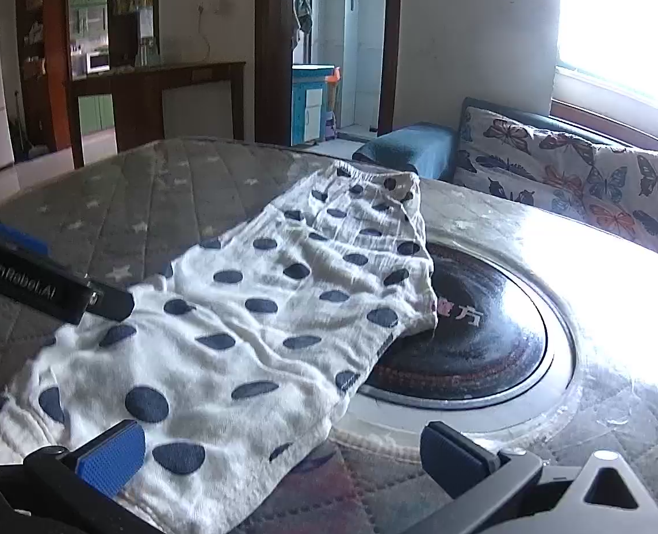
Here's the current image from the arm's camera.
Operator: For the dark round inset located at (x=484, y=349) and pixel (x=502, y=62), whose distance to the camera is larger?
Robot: Pixel (x=502, y=62).
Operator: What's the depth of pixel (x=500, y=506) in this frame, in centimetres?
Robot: About 6.7 centimetres.
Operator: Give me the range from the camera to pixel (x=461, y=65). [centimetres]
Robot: About 182.0 centimetres.
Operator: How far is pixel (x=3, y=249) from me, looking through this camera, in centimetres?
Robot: About 13.2 centimetres.
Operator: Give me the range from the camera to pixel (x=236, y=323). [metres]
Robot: About 0.266 metres.
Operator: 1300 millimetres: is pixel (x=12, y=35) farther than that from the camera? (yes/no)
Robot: Yes.
